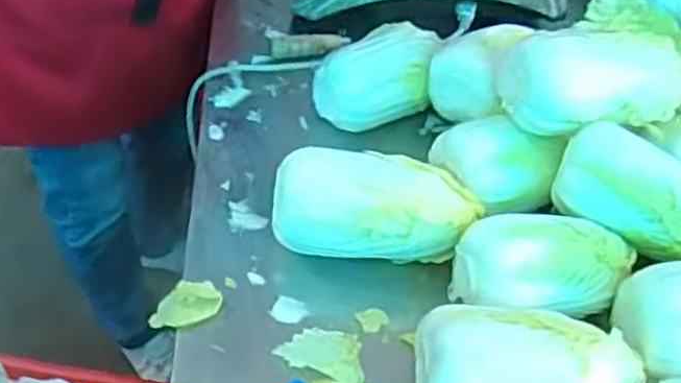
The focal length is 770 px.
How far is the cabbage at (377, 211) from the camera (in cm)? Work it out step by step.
Opposite edges: (272, 192), (483, 211)
Actual size: about 19.0 cm
Apparent size = sqrt((483 - 272)^2 + (211 - 192)^2) = 212 px
Distance = focal length * actual size / apparent size = 770 * 19.0 / 212 = 69.0 cm
